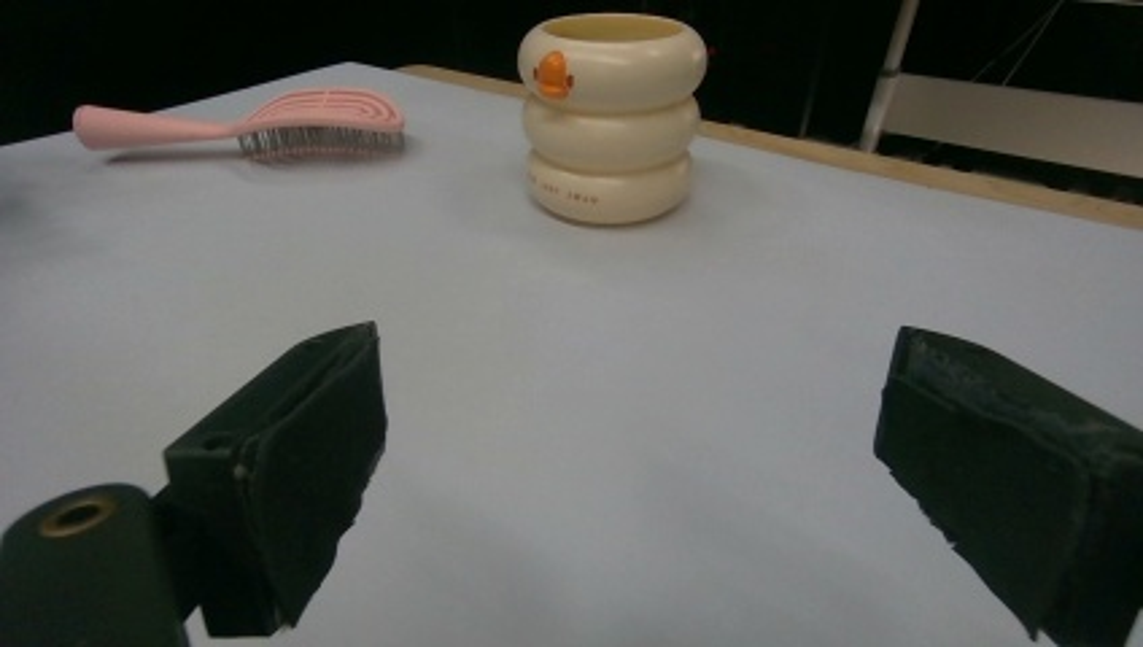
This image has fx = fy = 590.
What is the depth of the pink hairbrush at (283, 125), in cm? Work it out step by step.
Real span ≈ 22.5 cm
Endpoints: (77, 137), (402, 119)
Span in the image = √((402 − 77)² + (137 − 119)²) = 325 px
Distance from the camera = focal length × real span / span in the image = 590 × 22.5 / 325 = 40.8 cm
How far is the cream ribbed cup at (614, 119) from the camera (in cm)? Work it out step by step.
Real span ≈ 9.6 cm
Endpoints: (524, 119), (699, 119)
Span in the image = 699 − 524 = 175 px
Distance from the camera = focal length × real span / span in the image = 590 × 9.6 / 175 = 32.4 cm
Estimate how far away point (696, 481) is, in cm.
19.8
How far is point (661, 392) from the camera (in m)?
0.233
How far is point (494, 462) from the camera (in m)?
0.205
